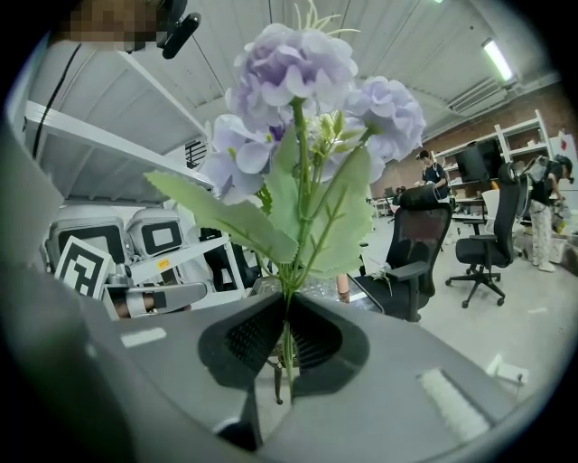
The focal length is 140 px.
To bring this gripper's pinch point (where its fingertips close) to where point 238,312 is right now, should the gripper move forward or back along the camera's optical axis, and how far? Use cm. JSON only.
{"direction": "back", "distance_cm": 4.1}

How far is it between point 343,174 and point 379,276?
100.4 centimetres

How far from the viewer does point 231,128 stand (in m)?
0.086

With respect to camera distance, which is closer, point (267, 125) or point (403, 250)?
point (267, 125)

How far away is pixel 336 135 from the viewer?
0.279 ft

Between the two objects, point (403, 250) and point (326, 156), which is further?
point (403, 250)

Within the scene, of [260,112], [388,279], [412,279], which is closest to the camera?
[260,112]

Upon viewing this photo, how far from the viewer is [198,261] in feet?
3.573

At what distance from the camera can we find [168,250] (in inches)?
21.70

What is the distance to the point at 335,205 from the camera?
93 millimetres

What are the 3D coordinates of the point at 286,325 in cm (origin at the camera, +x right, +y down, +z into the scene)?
(-0.3, 8.0, 9.9)

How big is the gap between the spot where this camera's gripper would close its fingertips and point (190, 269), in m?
1.302

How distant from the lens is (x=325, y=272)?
0.332 ft

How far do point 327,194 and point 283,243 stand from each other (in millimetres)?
45

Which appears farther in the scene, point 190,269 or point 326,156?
point 190,269

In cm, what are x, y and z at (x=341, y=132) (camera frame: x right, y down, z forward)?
(3.7, -7.0, 8.4)

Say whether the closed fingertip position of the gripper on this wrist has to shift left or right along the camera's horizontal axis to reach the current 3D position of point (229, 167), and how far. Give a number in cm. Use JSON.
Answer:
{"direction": "left", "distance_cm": 4.0}

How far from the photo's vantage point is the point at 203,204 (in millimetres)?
81

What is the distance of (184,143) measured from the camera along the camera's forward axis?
0.823m

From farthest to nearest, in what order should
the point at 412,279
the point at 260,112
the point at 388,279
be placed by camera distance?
the point at 388,279, the point at 412,279, the point at 260,112

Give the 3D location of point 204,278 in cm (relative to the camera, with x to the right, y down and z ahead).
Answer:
(-81.1, 46.7, 111.0)

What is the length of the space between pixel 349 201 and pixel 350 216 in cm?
1.1

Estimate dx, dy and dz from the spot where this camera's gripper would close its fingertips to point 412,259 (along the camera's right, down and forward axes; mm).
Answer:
(808, 155, 601)

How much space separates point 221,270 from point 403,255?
61.08 inches

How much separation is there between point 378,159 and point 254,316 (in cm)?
14.2

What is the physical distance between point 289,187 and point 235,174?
0.141 ft

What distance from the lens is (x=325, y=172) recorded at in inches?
3.43
